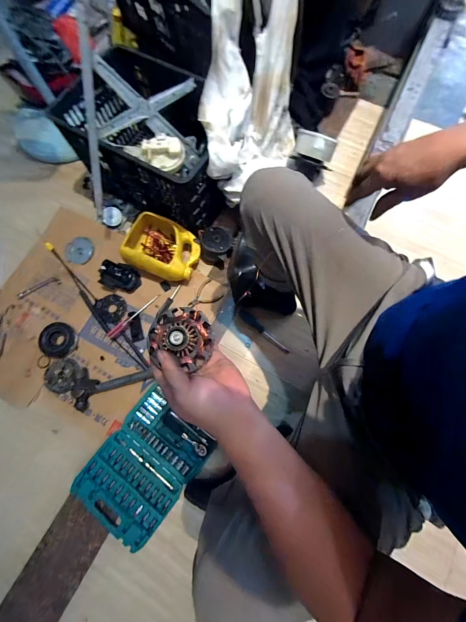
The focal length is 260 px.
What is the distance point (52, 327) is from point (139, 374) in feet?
1.09

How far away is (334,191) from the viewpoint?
1001 mm

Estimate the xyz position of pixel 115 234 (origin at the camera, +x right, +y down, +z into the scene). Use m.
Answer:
(-0.420, -0.273, 0.924)

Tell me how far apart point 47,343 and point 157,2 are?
1056 millimetres

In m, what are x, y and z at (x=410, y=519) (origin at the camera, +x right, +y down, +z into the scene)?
(0.250, 0.293, 0.363)

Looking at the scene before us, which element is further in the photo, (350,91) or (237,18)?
(350,91)

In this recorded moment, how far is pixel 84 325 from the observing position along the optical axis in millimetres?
847

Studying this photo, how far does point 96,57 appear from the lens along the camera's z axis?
0.61 meters

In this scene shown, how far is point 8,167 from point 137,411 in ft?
3.77

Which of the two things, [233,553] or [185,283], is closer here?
[233,553]

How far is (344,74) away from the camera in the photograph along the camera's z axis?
111.4 cm

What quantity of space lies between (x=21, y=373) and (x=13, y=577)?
58.7 cm

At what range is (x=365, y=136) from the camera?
1077 mm

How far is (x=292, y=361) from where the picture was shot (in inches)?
31.42

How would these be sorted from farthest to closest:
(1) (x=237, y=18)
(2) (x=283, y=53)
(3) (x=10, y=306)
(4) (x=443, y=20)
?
1. (4) (x=443, y=20)
2. (3) (x=10, y=306)
3. (2) (x=283, y=53)
4. (1) (x=237, y=18)

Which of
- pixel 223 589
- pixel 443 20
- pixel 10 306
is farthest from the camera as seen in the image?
pixel 443 20

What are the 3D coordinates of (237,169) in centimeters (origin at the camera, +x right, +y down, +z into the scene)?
(1.3, -39.0, 71.4)

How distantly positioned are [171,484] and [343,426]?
0.53 metres

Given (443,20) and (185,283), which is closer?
(185,283)

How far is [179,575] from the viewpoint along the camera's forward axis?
65.8 centimetres

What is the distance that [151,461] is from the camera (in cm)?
72.1

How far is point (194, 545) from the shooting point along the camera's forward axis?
69.2 centimetres

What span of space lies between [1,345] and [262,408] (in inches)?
33.04
